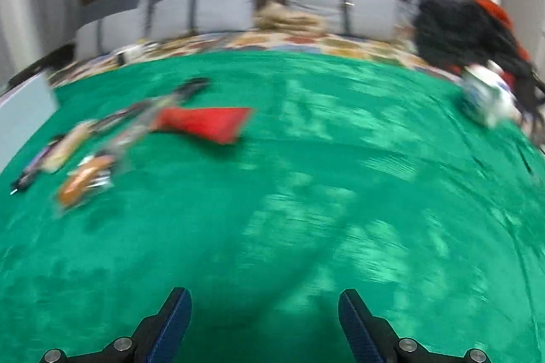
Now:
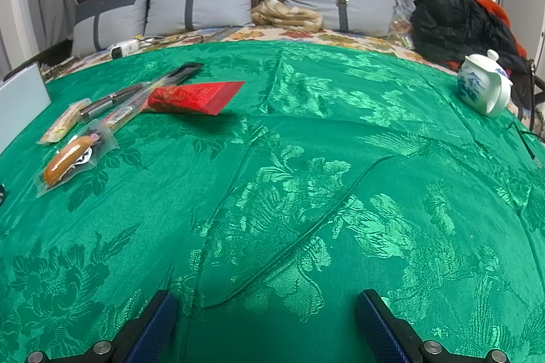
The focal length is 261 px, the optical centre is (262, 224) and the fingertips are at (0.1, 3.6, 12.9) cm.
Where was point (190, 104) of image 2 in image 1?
[200, 131]
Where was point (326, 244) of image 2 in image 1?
[327, 271]
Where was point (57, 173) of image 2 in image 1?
[72, 195]
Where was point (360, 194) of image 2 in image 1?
[360, 221]
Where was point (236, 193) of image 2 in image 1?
[244, 221]
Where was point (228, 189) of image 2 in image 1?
[238, 216]
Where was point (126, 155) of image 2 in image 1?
[140, 178]
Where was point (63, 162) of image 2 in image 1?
[78, 184]
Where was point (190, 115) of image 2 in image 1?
[200, 139]
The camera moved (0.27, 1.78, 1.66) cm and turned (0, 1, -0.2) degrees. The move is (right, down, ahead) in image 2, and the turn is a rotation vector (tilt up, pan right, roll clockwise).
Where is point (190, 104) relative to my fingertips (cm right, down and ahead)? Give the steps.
Match in image 1: (200, 131)
Lens distortion: too large to triangulate
Depth by eye ≈ 19.1 cm
Right of the camera ≈ -5.9 cm
Down from the camera ≈ -9.8 cm
Offset = (right, down, depth) − fingertips = (-5.9, -9.8, 19.1) − (0.1, 3.6, 12.9) = (-6.0, -13.4, 6.2) cm
Is that point where the fingertips would close? no
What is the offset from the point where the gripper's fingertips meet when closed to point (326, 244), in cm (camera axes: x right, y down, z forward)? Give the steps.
Match in image 1: (327, 271)
Lens distortion: small
With the camera's turn undone = (327, 271) rotated by (0, -1, 0.2) degrees = (322, 271)
Disparity in y = 271 − 244 = 27 px
Pixels from centre = 271 − 224 = 47 px
Depth = (focal length × move down − pixels from centre × move ahead) ÷ disparity = (261 × 1.78 − 47 × 1.66) ÷ 27 = (464.58 − 78.02) ÷ 27 = 386.56 ÷ 27 = 14.3 cm
Right of the camera = (x − centre x) × depth ÷ focal length = (326 − 262) × 14.3 ÷ 261 = 3.5 cm
Down from the camera = (y − centre y) × depth ÷ focal length = (244 − 224) × 14.3 ÷ 261 = 1.1 cm
Offset = (right, down, depth) − fingertips = (3.5, 1.1, 14.3) − (0.1, 3.6, 12.9) = (3.4, -2.5, 1.4) cm
Is that point where the fingertips would close? no
